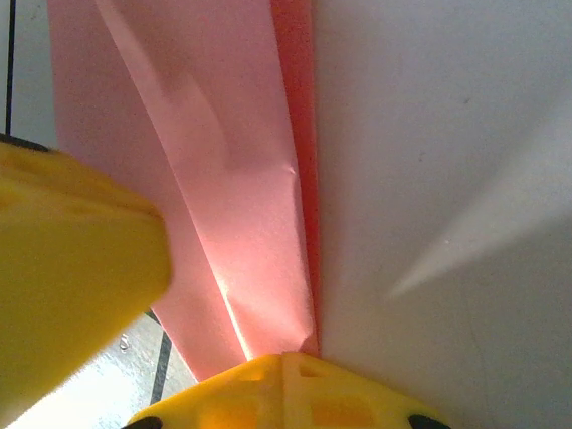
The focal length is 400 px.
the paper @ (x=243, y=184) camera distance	3.7 inches.
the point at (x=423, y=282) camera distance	3.0 inches.
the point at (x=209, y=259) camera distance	4.0 inches.
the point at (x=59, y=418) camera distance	6.1 inches.
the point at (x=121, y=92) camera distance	4.5 inches.
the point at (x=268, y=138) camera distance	3.5 inches.
